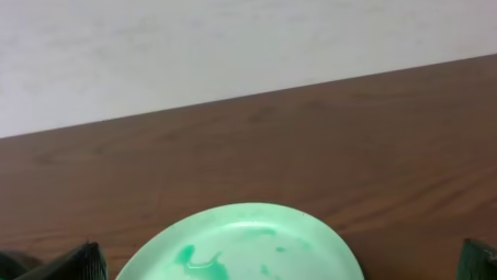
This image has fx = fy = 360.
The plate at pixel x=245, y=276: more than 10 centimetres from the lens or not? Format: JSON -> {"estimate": true}
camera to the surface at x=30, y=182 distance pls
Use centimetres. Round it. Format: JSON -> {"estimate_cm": 52}
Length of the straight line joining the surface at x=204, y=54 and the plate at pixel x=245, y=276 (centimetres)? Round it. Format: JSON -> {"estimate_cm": 41}
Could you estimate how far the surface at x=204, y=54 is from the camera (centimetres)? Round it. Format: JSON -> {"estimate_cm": 60}
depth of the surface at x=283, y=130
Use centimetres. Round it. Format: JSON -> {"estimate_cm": 51}
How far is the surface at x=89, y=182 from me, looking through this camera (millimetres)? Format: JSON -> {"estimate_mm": 491}
